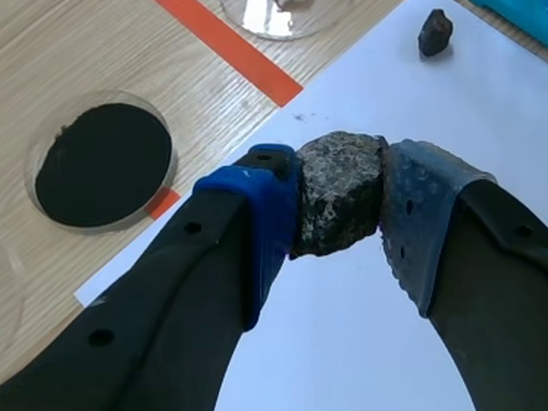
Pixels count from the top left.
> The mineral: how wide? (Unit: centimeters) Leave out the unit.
2.0
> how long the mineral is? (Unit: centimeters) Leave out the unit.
3.0
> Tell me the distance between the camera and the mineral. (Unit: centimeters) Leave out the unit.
13.7
